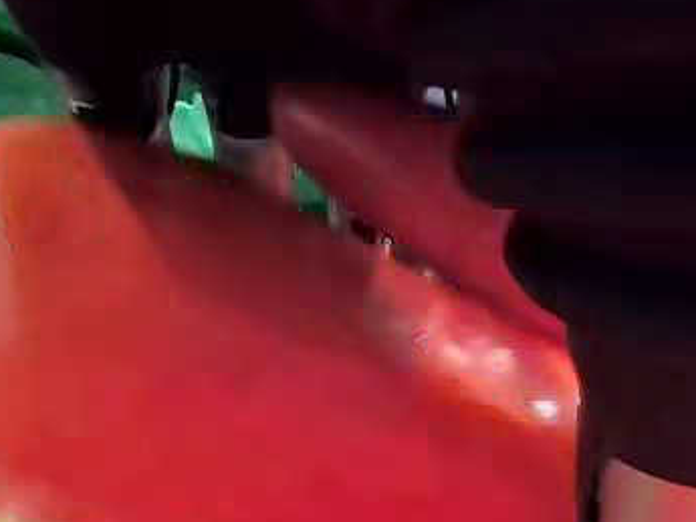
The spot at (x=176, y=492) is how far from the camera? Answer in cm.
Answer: 8.7 centimeters
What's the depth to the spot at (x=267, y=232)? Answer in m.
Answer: 0.090 meters
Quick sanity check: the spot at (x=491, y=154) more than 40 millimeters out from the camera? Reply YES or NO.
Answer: YES
